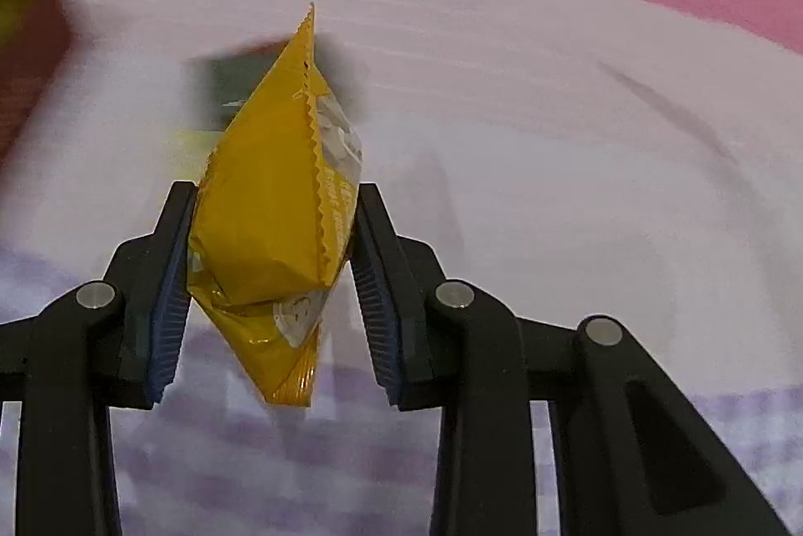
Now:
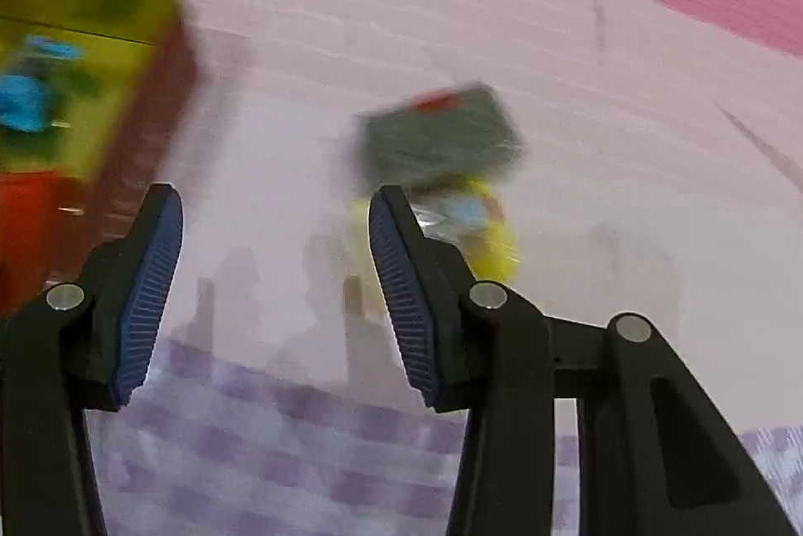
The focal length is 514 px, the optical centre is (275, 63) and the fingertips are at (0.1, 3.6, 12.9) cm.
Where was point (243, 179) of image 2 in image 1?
[98, 120]
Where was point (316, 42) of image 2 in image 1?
[183, 9]
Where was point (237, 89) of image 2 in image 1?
[108, 50]
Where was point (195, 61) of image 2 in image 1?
[71, 27]
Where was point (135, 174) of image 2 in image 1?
[0, 113]
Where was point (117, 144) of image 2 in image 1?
out of view
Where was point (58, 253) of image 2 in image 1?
out of view
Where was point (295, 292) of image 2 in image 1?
[130, 213]
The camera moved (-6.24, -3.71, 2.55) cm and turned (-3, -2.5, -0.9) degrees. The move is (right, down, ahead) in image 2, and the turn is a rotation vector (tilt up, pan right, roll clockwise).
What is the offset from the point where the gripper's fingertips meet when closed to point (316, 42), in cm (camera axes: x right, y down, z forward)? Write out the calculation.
Match in image 1: (183, 9)
Lens distortion: small
Corrected for the turn = (183, 9) rotated by (3, 2.5, 0.9) degrees = (206, -19)
Parallax in x = 206 - 316 = -110 px
Pixels from centre = 206 - 275 = -69 px
Depth = (focal length * move right - pixels from centre * move ahead) / parallax = (514 * (-6.24) - (-69) * 2.55) / (-110) = (-3207.36 - (-175.95)) / (-110) = -3031.41 / (-110) = 27.6 cm
Right of the camera = (x - centre x) * depth / focal length = (316 - 275) * 27.6 / 514 = 2.2 cm
Down from the camera = (y - centre y) * depth / focal length = (42 - 63) * 27.6 / 514 = -1.1 cm
From the fingertips = (right, down, depth) - fingertips = (2.2, -1.1, 27.6) - (0.1, 3.6, 12.9) = (2.1, -4.7, 14.7) cm
Between the fingers? no
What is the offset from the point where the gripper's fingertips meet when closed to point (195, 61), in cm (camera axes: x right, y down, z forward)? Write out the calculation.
Match in image 1: (71, 27)
Lens distortion: too large to triangulate
Depth: about 25.0 cm
Right of the camera = (x - centre x) * depth / focal length = (195 - 275) * 25.0 / 514 = -3.9 cm
Down from the camera = (y - centre y) * depth / focal length = (61 - 63) * 25.0 / 514 = -0.1 cm
From the fingertips = (right, down, depth) - fingertips = (-3.9, -0.1, 25.0) - (0.1, 3.6, 12.9) = (-4.0, -3.7, 12.1) cm
Between the fingers? no
